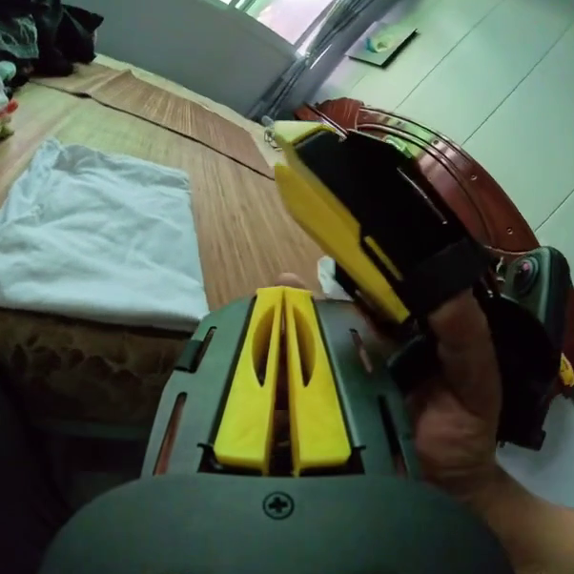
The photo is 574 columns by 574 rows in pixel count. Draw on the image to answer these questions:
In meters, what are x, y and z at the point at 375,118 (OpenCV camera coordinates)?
(0.595, -1.127, 1.551)

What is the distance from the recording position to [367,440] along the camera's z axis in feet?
0.206

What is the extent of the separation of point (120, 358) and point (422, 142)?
63.14 inches

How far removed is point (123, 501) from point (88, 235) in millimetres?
368

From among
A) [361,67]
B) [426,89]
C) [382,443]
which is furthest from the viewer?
[361,67]

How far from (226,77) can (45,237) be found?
251.1 centimetres

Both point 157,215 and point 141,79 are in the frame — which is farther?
point 141,79

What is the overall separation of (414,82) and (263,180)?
4.762 feet

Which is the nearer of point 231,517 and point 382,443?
point 231,517

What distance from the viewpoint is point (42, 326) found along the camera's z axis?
0.694ft

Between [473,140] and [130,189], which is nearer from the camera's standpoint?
[130,189]

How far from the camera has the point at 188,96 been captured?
1.244m

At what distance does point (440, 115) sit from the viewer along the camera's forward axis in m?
1.247

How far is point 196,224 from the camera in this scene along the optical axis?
0.500 meters

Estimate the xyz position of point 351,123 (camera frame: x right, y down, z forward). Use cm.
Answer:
(46.3, -116.3, 168.8)

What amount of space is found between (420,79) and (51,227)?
2099mm

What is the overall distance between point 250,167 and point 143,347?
86.5 cm

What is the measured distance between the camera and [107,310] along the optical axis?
0.848 feet

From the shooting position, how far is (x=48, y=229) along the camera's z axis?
25.6 centimetres

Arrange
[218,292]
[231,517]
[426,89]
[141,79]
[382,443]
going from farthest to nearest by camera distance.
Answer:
[426,89]
[141,79]
[218,292]
[382,443]
[231,517]

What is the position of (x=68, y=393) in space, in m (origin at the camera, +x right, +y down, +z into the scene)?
(-0.262, 0.125, 0.240)

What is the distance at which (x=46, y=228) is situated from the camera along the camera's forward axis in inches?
10.01

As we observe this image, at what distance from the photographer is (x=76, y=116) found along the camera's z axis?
481 mm
